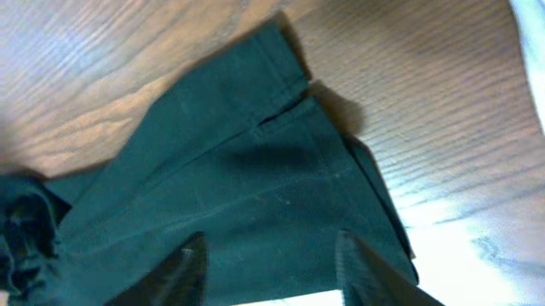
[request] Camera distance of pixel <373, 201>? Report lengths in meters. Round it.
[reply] 0.19 m
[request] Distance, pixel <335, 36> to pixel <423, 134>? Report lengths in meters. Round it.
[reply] 0.08 m
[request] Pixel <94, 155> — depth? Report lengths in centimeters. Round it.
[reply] 30 cm
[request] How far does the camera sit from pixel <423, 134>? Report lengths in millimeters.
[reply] 174 mm
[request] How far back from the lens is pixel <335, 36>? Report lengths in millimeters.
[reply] 179 mm
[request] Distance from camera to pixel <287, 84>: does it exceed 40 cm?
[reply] no
